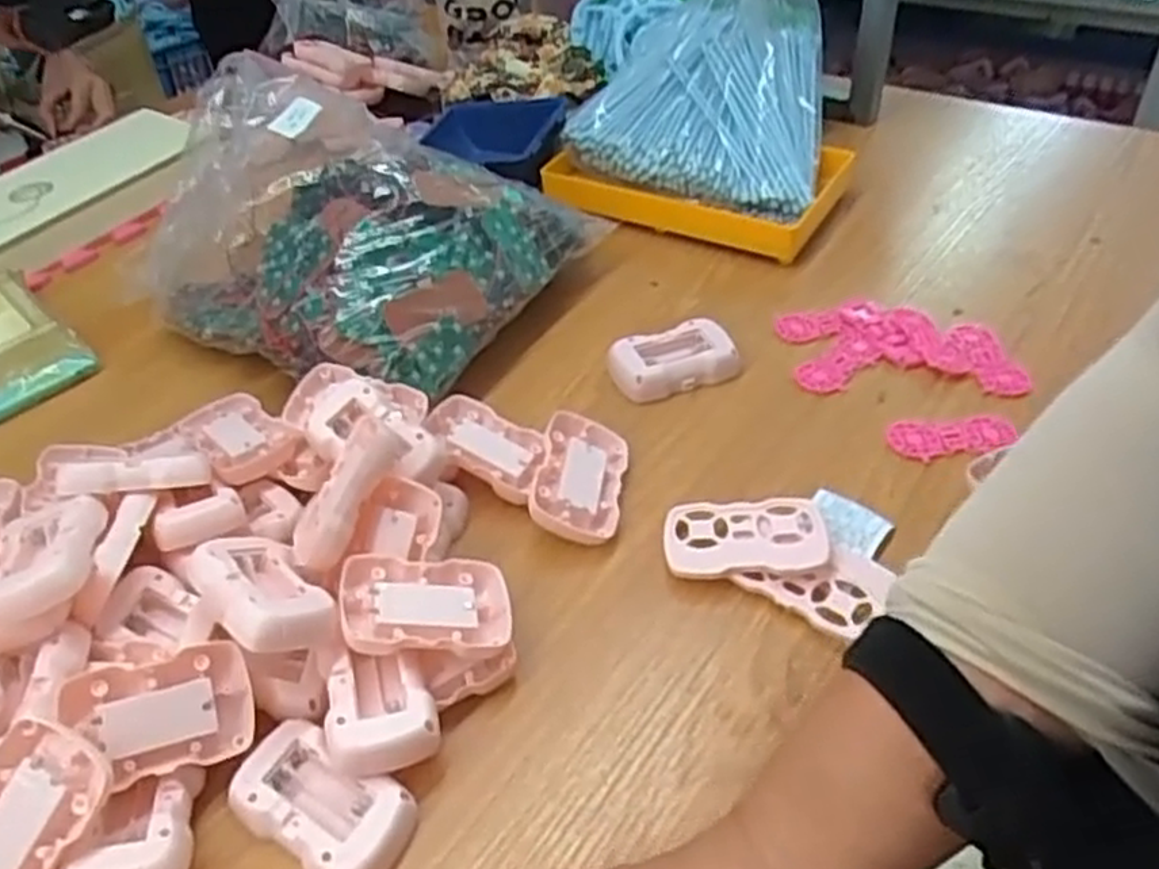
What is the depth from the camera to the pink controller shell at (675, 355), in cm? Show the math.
Edges: (611, 377), (735, 343)
Real size across the view ≈ 9.5 cm
Size in the image = sqrt((735 - 611)^2 + (377 - 343)^2) = 129 px
Focal length ≈ 920 px
Depth = focal length * real size / size in the image = 920 * 9.5 / 129 = 67.8 cm
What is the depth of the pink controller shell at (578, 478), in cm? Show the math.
Edges: (596, 421), (564, 539)
Real size across the view ≈ 7.8 cm
Size in the image = sqrt((596 - 564)^2 + (539 - 421)^2) = 122 px
Depth = focal length * real size / size in the image = 920 * 7.8 / 122 = 58.8 cm
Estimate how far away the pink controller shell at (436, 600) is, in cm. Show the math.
Edges: (337, 604), (512, 608)
Real size across the view ≈ 9.4 cm
Size in the image = sqrt((512 - 337)^2 + (608 - 604)^2) = 175 px
Depth = focal length * real size / size in the image = 920 * 9.4 / 175 = 49.4 cm
